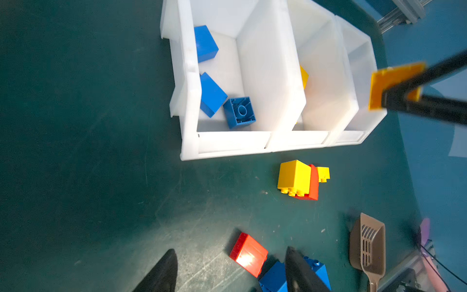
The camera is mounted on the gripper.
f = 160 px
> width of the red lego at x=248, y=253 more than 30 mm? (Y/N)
Y.
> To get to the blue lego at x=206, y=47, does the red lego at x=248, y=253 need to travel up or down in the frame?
up
